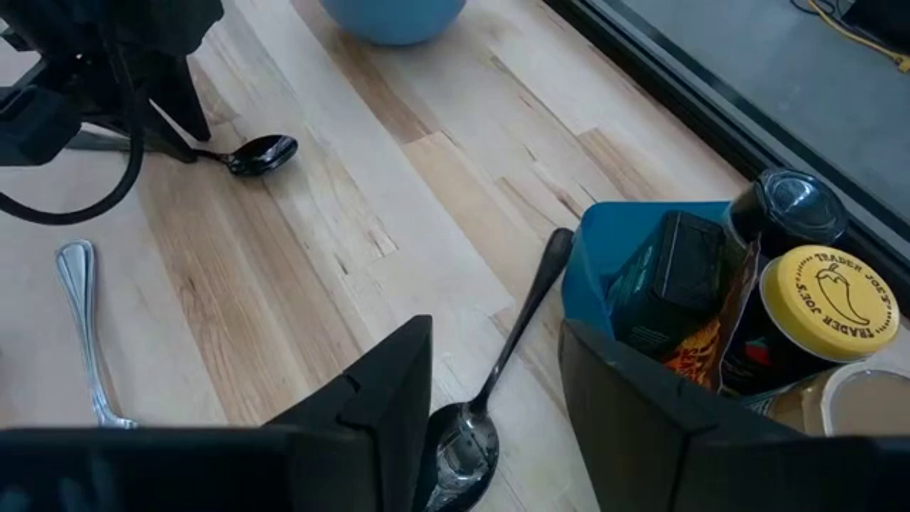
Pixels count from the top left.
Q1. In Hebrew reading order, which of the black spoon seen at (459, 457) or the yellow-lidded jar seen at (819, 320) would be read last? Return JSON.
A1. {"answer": "the black spoon"}

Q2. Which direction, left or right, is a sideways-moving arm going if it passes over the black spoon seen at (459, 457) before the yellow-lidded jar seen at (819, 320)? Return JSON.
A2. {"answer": "right"}

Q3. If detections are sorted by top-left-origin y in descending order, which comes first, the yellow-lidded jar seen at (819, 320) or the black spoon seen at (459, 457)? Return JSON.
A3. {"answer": "the black spoon"}

